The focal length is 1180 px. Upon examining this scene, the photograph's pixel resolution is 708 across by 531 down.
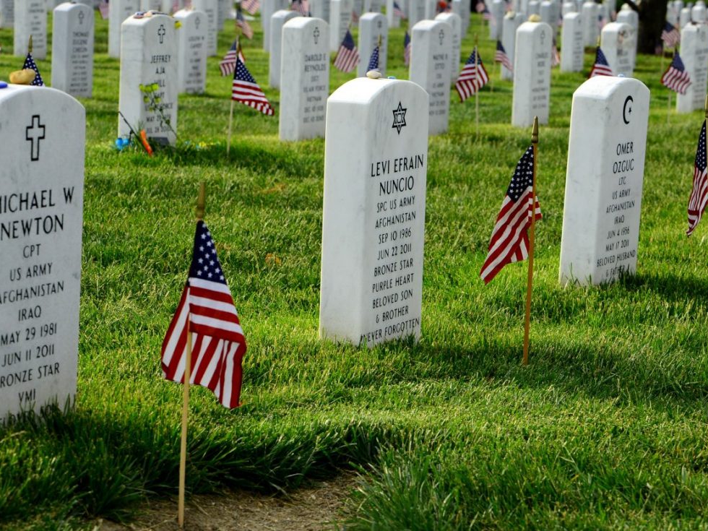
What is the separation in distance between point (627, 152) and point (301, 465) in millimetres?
4365

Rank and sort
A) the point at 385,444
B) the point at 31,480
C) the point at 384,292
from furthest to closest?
the point at 384,292, the point at 385,444, the point at 31,480

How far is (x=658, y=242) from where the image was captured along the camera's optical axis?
9782 millimetres

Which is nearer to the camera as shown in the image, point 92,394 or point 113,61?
point 92,394

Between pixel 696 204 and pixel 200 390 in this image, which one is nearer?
pixel 200 390

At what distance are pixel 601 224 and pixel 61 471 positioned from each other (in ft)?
16.2

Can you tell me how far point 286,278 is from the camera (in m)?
8.09

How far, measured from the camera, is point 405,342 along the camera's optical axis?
680 cm

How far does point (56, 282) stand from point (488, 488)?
201 cm

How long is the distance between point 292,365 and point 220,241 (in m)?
2.79

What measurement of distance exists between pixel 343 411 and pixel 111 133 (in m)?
8.48

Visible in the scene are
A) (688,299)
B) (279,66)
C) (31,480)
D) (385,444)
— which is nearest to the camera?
(31,480)

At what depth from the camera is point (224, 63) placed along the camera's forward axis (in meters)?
17.4

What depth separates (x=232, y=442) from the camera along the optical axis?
5068 millimetres

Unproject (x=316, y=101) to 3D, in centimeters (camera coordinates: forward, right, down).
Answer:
(1402, -45, -195)

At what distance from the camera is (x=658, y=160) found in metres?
14.0

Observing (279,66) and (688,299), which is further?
(279,66)

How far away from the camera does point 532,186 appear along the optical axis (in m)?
6.56

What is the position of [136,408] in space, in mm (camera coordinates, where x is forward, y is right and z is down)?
(5122, -947, 622)

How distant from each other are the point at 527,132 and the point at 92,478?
11.9m

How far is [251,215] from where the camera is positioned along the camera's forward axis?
9555 millimetres

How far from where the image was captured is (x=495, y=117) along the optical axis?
700 inches

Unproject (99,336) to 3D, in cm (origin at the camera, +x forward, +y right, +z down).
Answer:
(643, -139, 39)
